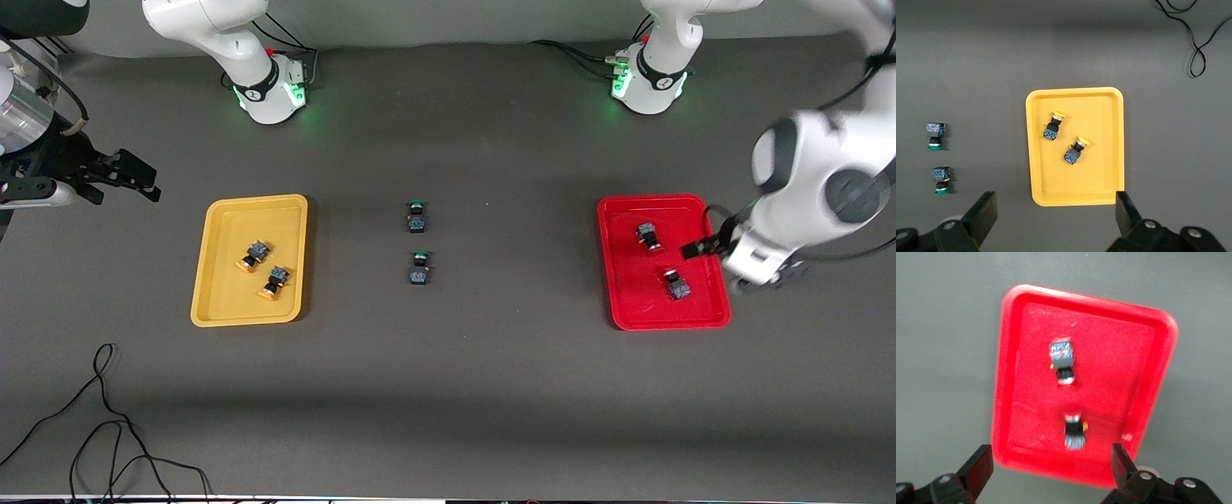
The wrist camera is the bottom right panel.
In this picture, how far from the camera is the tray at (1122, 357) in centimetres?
34.3
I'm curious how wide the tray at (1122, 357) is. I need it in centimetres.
27.1
